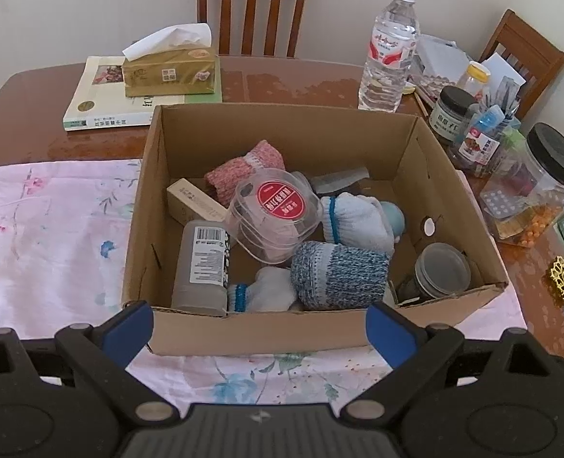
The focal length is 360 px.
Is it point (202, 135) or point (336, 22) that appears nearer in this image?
point (202, 135)

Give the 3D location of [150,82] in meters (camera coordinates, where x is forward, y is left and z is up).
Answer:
(0.445, 0.182, 0.204)

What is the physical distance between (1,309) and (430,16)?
1.547 m

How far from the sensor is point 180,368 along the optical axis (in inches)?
10.95

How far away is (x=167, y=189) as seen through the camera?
340 millimetres

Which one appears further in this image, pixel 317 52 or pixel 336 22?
pixel 317 52

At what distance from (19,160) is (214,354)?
1.233 ft

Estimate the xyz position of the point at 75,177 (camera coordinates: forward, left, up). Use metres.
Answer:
(0.378, 0.248, 0.061)

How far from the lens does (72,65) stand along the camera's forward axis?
54.2 cm

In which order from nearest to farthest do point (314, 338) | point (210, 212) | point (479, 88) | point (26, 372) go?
point (26, 372) → point (314, 338) → point (210, 212) → point (479, 88)

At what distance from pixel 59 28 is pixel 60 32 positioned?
1.8 cm

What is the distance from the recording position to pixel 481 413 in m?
0.055

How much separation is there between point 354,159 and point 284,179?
0.121m

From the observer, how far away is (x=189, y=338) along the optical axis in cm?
24.2

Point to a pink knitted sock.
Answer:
[245,171]

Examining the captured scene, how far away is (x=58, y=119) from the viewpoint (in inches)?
17.53

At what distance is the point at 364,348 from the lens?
1.028ft

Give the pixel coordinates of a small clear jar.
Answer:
(442,270)

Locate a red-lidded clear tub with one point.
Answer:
(274, 210)

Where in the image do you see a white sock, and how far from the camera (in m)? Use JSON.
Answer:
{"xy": [360, 222], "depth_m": 0.324}

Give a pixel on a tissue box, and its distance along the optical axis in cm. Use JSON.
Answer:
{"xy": [170, 70], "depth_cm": 43.9}

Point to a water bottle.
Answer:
[389,51]

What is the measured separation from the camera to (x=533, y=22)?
0.957 m
